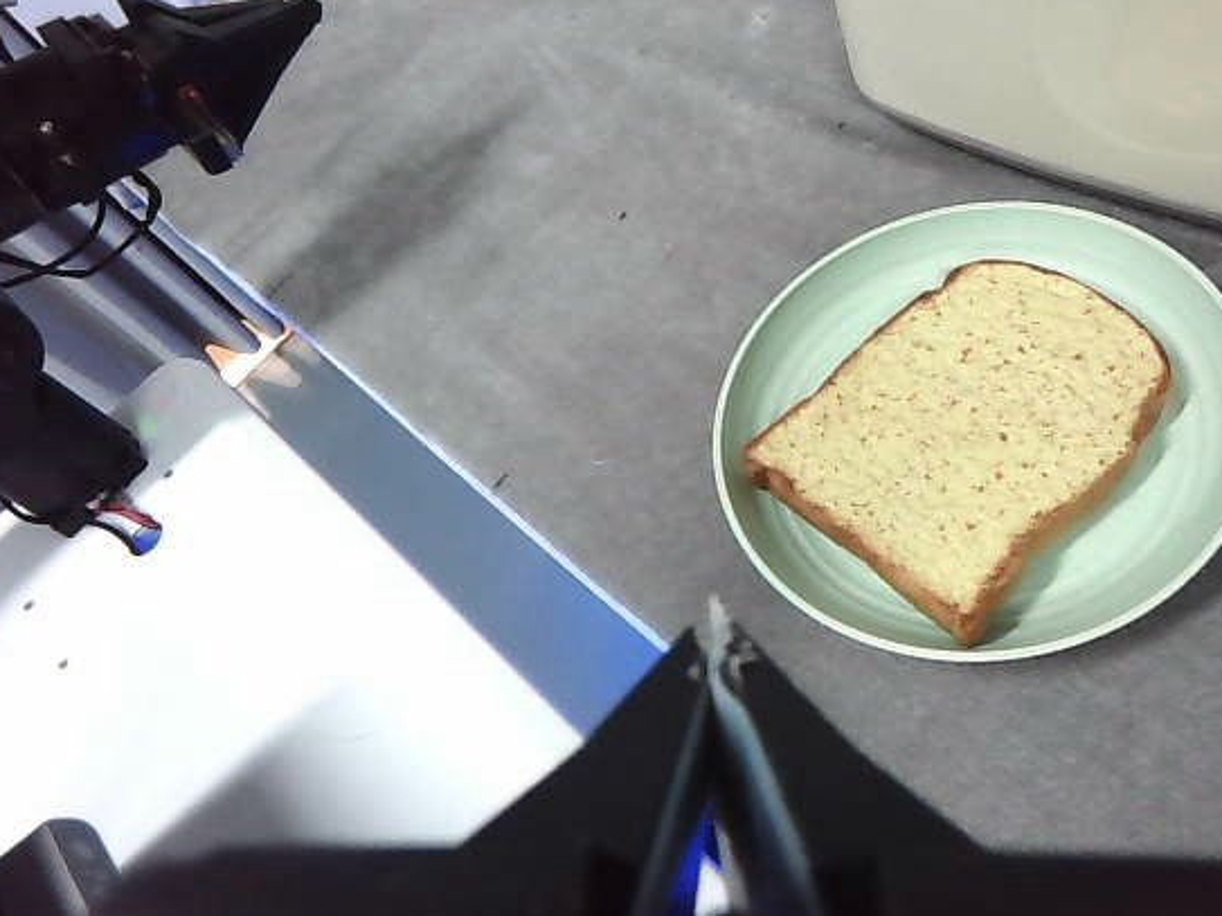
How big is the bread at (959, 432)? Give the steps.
Actual span: about 13.8 cm
Endpoints: (854, 552), (1086, 288)
Apparent span = sqrt((1086 - 854)^2 + (552 - 288)^2) = 351 px
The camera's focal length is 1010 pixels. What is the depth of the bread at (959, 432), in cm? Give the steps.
Depth = focal length * actual span / apparent span = 1010 * 13.8 / 351 = 39.7 cm
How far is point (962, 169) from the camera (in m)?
0.463
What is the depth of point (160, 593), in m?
0.481
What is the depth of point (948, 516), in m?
0.358
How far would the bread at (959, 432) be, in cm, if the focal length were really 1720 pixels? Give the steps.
Depth = focal length * actual span / apparent span = 1720 * 13.8 / 351 = 67.6 cm
